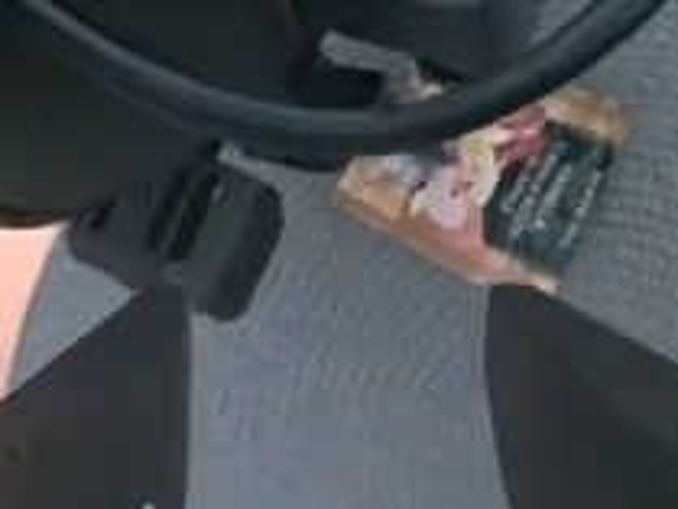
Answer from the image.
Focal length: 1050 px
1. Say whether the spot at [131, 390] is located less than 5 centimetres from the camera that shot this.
Nope
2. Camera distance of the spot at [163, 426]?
8.3 centimetres
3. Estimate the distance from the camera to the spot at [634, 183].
31.7 centimetres
